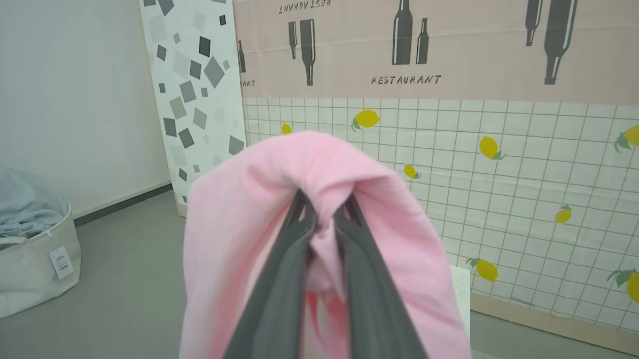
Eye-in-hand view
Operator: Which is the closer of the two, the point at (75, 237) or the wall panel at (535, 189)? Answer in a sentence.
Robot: Out of the point at (75, 237) and the wall panel at (535, 189), closest to the camera is the wall panel at (535, 189).
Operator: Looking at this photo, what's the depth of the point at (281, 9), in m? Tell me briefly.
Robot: The depth of the point at (281, 9) is 0.743 meters.
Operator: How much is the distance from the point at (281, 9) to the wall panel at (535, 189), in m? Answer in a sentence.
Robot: The point at (281, 9) and the wall panel at (535, 189) are 0.833 meters apart.
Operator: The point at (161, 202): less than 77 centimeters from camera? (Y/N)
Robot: N
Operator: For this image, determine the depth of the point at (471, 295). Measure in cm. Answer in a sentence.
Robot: The estimated depth of the point at (471, 295) from the camera is 76.3 centimeters.
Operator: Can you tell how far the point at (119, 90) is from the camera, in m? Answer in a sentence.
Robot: From where the picture was taken, the point at (119, 90) is about 1.337 meters away.
